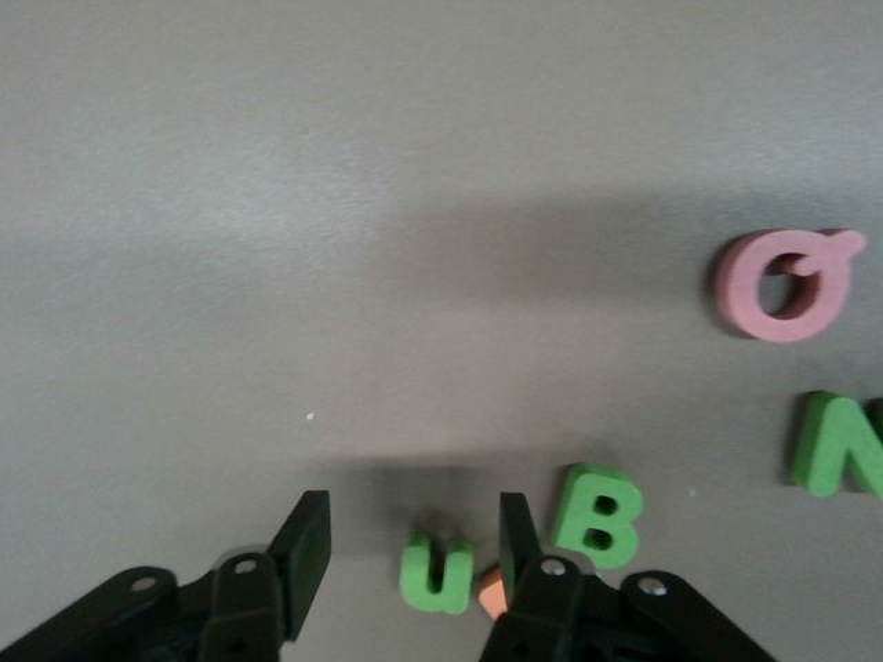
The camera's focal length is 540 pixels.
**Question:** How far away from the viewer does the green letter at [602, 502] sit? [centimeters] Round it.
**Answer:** 17 centimeters

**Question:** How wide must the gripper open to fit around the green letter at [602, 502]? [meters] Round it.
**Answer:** 0.02 meters

